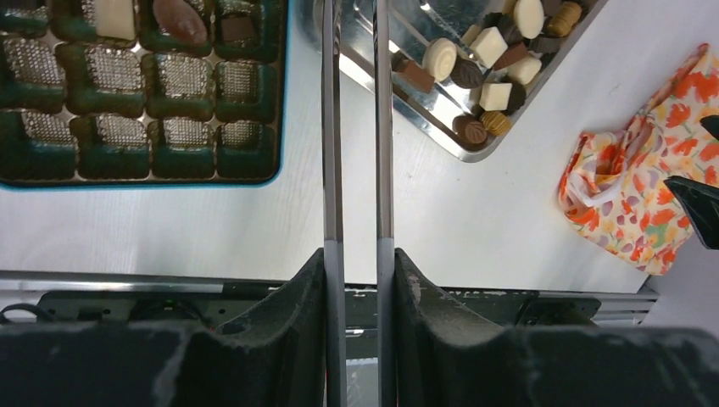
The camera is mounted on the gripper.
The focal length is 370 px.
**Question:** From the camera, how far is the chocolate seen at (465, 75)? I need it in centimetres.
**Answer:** 35.1 centimetres

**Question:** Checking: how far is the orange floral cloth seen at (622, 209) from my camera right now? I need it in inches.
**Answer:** 21.1 inches

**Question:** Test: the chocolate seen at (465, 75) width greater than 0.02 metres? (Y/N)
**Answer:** Y

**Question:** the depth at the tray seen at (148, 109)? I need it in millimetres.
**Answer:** 242 millimetres

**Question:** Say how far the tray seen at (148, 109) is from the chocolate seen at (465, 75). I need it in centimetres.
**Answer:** 27.1 centimetres

